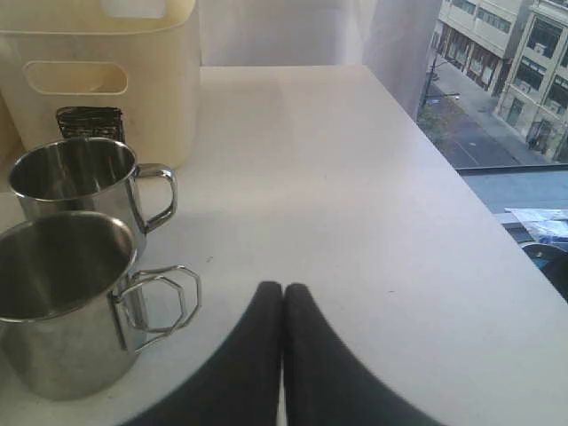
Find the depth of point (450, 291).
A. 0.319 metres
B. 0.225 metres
A.
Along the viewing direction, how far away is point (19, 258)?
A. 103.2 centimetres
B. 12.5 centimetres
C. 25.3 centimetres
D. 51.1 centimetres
C.
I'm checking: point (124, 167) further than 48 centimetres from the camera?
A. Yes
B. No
B.
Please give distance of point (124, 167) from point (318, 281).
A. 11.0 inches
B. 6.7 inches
B.
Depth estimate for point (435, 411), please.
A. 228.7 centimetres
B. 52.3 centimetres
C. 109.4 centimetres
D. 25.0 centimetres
D.
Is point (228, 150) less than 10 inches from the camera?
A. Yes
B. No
B.
